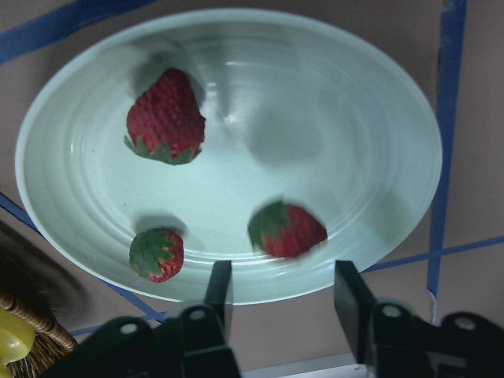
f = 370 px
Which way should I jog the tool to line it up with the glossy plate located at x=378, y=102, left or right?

right

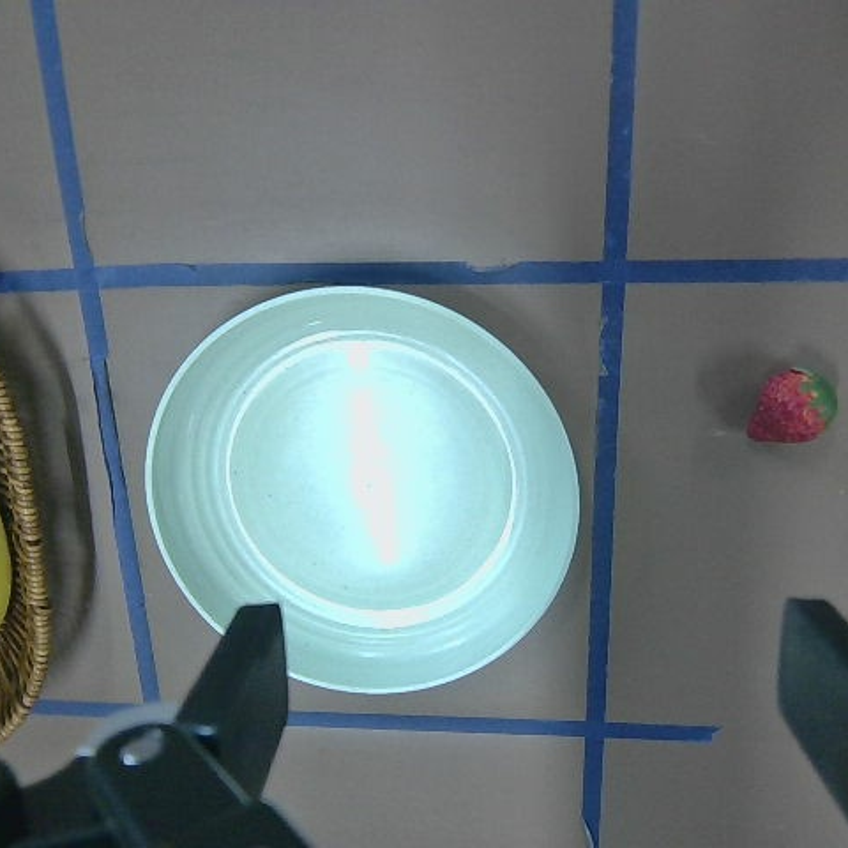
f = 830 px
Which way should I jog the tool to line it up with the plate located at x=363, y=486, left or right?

left

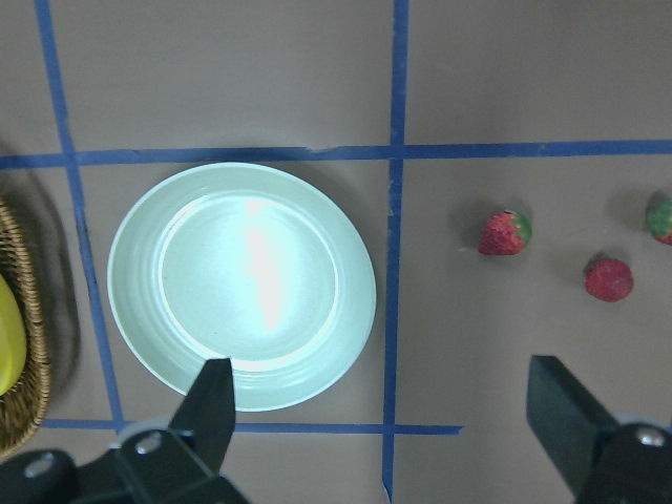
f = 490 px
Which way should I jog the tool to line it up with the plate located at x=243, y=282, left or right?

left

